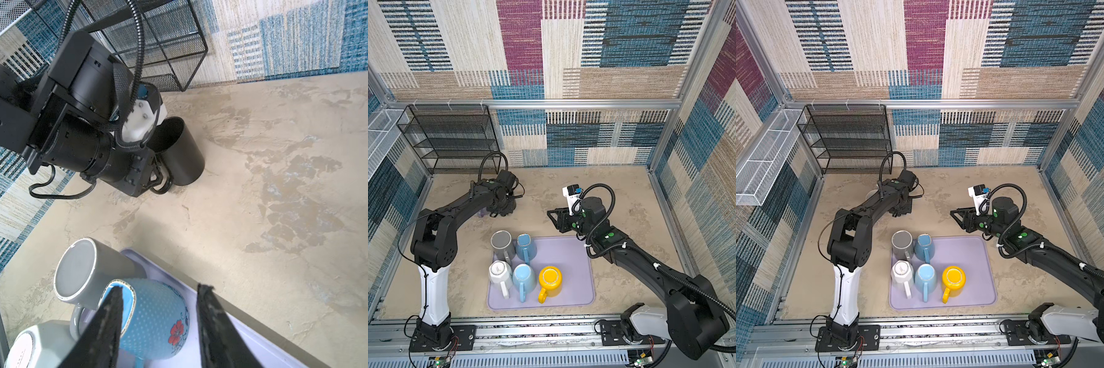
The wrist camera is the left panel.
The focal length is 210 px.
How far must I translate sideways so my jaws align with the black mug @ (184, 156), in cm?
It's 4.6 centimetres to the right.
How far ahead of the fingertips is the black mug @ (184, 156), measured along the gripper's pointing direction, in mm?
Still 274 millimetres.
